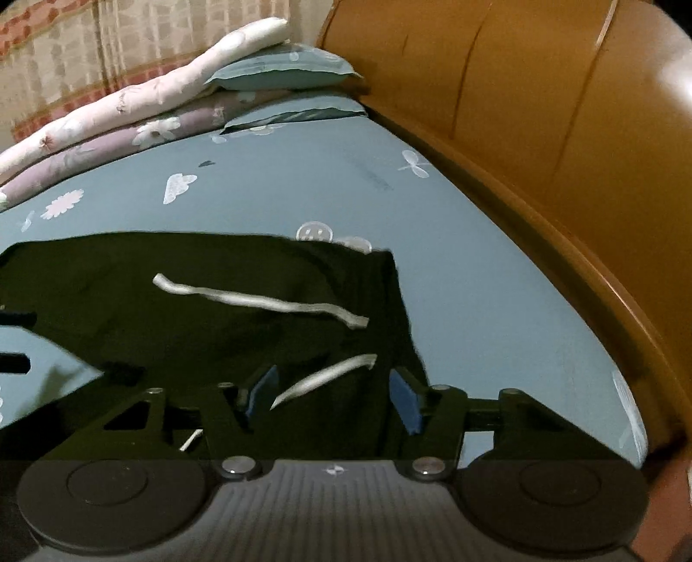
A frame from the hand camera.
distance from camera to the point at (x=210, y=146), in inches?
29.2

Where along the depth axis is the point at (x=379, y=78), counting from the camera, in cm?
77.1

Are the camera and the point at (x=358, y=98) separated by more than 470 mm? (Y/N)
Y

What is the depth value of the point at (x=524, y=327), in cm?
33.6

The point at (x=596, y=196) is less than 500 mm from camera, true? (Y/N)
Y

